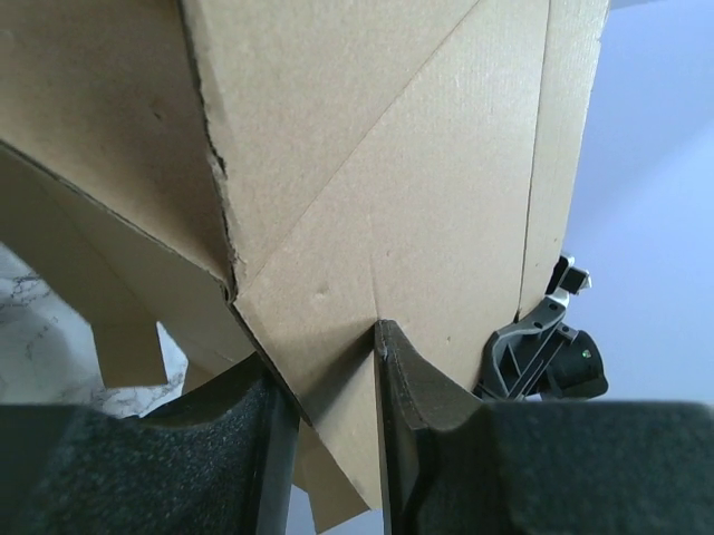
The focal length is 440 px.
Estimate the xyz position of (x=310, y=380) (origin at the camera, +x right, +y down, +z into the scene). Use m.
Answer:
(-0.014, 0.030, 0.123)

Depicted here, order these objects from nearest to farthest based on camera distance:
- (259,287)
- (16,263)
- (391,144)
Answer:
(259,287) < (391,144) < (16,263)

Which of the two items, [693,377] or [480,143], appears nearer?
[480,143]

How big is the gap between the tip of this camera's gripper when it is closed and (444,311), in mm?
76

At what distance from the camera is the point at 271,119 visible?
3.27 inches

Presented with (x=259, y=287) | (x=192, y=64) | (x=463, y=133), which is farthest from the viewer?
(x=463, y=133)

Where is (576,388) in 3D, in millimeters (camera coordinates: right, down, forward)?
(217, 116, 438)

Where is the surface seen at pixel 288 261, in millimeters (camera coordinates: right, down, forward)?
(-17, -3, 99)

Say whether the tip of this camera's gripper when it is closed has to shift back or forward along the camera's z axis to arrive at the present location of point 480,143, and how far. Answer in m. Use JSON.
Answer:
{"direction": "forward", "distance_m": 0.020}

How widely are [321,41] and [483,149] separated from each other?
104mm

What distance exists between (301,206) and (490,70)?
99 mm

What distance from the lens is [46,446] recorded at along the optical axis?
1.23 inches

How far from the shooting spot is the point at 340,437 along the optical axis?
0.503ft

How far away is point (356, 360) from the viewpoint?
0.144m

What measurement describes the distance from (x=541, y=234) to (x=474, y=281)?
105 mm

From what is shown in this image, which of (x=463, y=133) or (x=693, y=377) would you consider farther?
(x=693, y=377)

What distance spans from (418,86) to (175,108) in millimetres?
69

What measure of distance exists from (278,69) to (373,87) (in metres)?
0.031

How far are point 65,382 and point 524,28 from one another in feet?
1.325

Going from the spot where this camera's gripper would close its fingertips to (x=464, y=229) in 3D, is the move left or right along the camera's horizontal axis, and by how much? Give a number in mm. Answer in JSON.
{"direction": "right", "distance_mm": 52}

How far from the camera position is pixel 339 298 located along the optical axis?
0.400 ft

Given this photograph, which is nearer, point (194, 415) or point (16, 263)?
point (194, 415)

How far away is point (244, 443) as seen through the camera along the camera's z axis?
6.8cm

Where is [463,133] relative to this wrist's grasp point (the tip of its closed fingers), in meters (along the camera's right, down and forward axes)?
(0.043, -0.068, 0.005)

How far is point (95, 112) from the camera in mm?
77

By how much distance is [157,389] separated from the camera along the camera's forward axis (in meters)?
0.483

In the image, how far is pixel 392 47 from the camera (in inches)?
4.16
